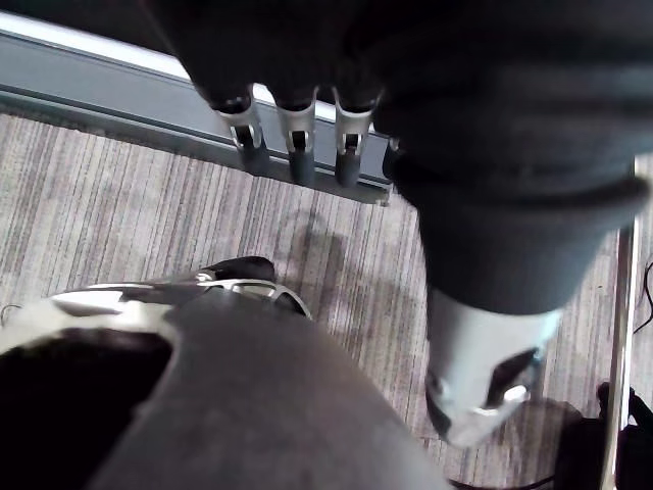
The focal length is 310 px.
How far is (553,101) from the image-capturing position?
0.05 metres

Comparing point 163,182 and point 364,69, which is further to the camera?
point 163,182

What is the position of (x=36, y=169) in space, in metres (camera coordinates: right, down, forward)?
(-0.507, -0.143, 0.521)

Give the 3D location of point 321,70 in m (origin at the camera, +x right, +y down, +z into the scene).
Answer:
(-0.003, -0.045, 0.075)

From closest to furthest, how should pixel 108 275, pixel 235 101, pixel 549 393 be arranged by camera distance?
pixel 235 101
pixel 108 275
pixel 549 393

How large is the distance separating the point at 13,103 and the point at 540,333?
69.4 cm

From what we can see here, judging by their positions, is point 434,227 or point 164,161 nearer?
point 434,227

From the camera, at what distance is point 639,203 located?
59 millimetres

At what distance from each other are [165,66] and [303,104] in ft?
1.53

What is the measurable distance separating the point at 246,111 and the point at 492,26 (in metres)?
0.10

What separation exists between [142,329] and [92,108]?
471mm

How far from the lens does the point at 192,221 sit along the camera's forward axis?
1.854 feet

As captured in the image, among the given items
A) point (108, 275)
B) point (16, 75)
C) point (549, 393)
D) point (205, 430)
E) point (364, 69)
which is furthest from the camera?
point (549, 393)

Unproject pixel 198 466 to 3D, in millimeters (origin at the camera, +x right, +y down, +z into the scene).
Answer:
(-34, 52, 76)

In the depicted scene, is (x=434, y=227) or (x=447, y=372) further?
(x=447, y=372)

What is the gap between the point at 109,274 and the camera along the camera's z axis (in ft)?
1.76

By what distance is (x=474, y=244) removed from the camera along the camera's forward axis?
0.07m

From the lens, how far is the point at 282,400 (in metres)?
0.10

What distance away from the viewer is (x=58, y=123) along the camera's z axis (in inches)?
20.73

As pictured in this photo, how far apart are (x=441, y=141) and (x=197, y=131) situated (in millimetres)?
496

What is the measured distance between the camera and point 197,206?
568 mm

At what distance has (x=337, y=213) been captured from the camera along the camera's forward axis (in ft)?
2.00

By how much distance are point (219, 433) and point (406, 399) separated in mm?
607
